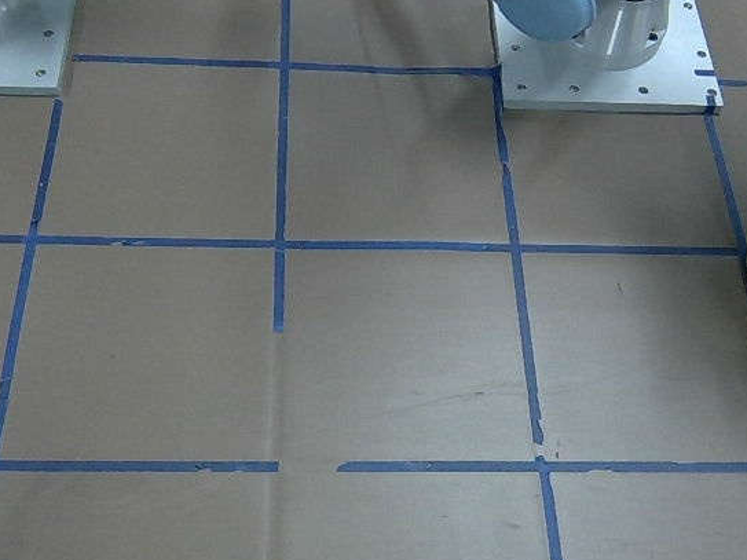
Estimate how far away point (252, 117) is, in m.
1.045
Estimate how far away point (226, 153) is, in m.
1.027
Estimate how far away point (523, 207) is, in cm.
100.3
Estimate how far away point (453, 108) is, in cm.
107.3
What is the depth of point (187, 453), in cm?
85.9
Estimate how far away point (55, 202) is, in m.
0.987
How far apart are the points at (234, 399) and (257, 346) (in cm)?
5.9
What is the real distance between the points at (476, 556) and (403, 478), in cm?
9.2
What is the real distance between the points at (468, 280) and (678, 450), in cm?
25.6
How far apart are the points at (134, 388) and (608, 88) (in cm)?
62.0
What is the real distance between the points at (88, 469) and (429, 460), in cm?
30.2
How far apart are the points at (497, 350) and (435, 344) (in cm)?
6.1
